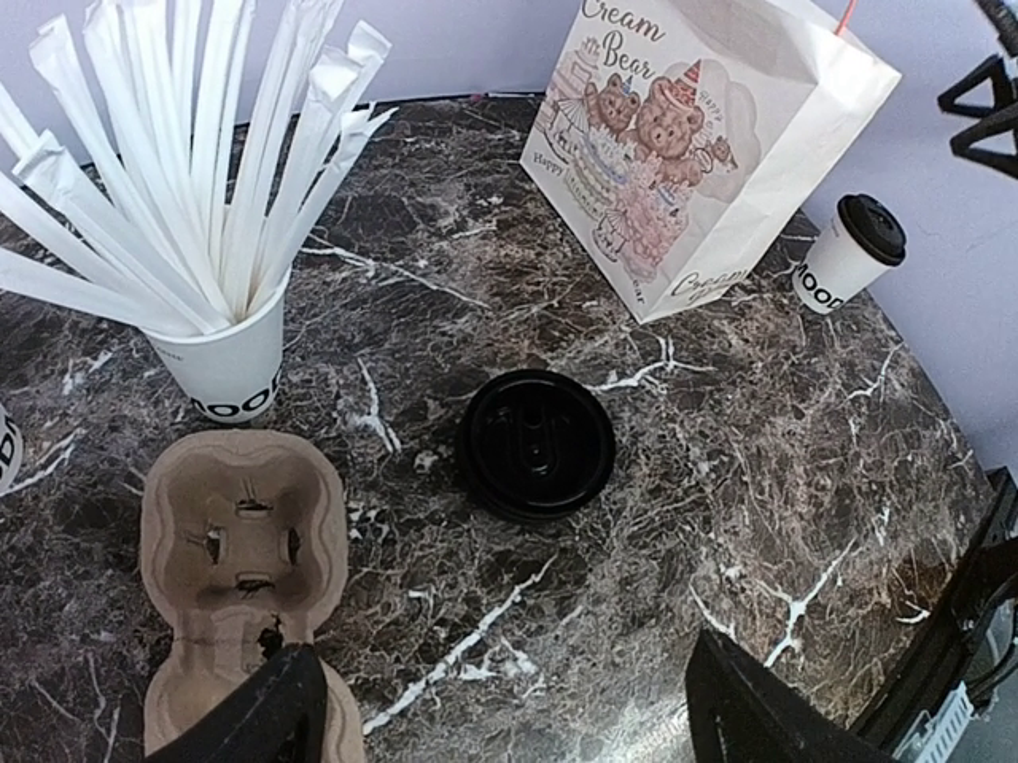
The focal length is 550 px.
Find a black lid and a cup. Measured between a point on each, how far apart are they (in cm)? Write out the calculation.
Black lid: at (535, 444), depth: about 32.1 cm
Cup: at (861, 247), depth: about 43.0 cm
Gap in the image plane: about 36.7 cm
Depth gap = 43.0 - 32.1 = 10.9 cm
Straight-line distance = sqrt(gap in the image plane^2 + depth gap^2) = sqrt(36.7^2 + 10.9^2) = 38.3 cm
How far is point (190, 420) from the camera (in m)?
0.302
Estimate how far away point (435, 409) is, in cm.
35.1
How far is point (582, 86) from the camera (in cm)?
40.2
